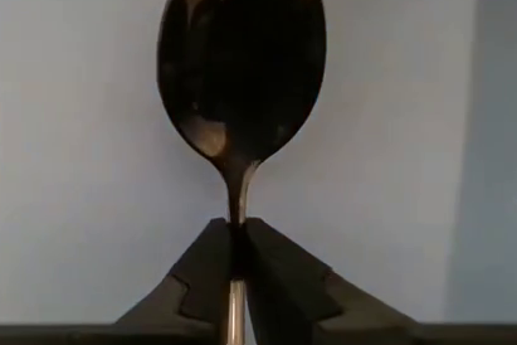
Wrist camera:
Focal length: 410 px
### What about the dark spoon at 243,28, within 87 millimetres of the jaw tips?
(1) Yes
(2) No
(1)

